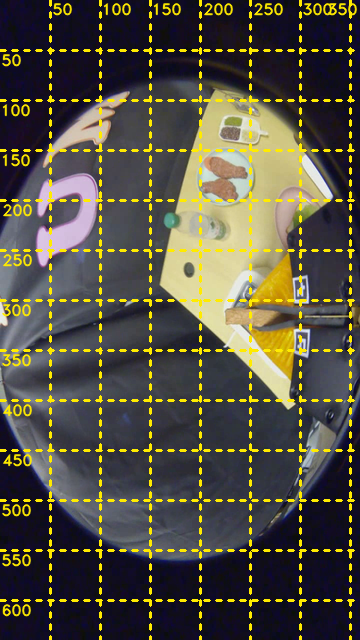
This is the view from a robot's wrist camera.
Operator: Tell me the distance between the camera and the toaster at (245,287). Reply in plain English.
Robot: Looks like 9.9 inches.
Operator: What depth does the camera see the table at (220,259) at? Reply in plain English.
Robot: Estimated at 17.4 inches.
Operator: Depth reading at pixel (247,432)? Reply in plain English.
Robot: Around 18.8 inches.
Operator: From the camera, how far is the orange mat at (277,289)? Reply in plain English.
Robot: That's 3.6 inches.
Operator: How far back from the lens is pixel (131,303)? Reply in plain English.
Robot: It's about 29.1 inches away.
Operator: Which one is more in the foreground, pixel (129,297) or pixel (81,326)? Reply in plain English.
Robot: That would be pixel (81,326).
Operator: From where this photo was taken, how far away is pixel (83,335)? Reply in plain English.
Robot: That's 20.7 inches.
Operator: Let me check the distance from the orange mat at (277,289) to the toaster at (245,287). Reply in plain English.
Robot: approx 6.7 inches
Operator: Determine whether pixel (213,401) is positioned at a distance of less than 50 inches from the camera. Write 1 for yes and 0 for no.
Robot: 1
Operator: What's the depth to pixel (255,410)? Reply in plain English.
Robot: The camera is 21.9 inches from pixel (255,410).
